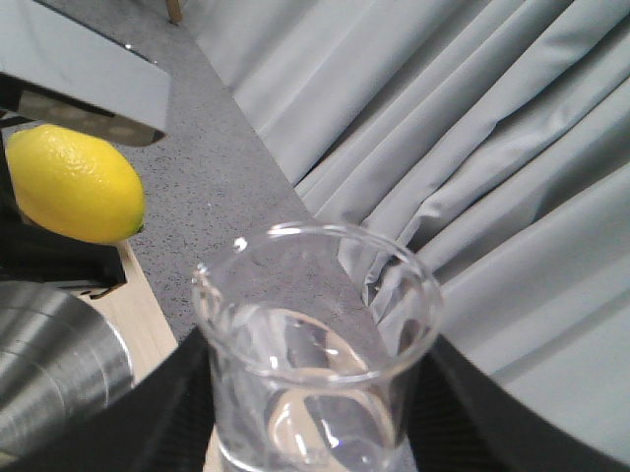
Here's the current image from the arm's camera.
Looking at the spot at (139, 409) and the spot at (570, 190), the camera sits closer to the spot at (139, 409).
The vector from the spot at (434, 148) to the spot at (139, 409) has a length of 535 mm.
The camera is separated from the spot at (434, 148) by 571 mm.
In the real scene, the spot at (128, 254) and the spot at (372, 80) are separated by 402 mm, point to point.
